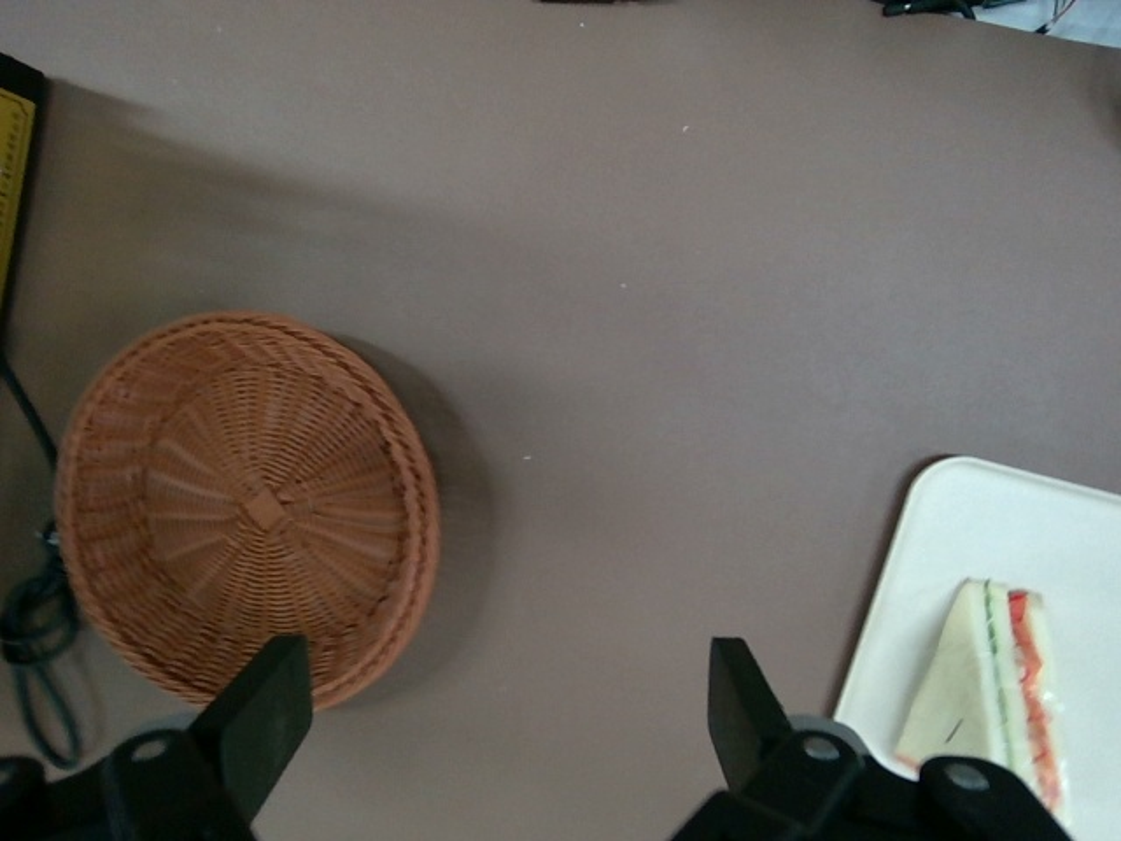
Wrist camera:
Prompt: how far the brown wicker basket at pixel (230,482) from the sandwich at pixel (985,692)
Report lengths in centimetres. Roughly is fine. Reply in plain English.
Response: From the brown wicker basket at pixel (230,482) to the sandwich at pixel (985,692) it is 54 centimeters.

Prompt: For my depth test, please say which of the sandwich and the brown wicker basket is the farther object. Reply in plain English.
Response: Of the two, the sandwich and the brown wicker basket, the farther is the brown wicker basket.

